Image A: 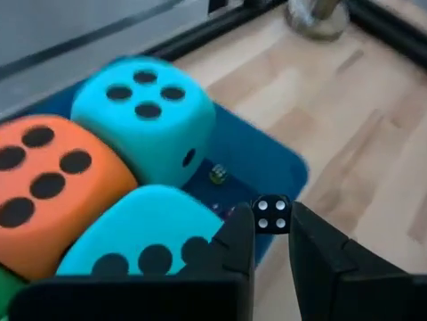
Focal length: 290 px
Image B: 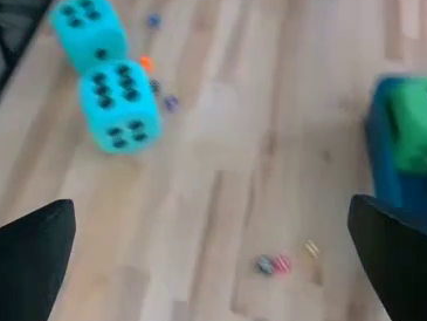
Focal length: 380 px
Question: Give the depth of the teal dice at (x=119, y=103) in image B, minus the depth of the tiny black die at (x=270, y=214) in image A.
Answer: 317mm

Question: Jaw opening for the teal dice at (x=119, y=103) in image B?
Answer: About 78mm

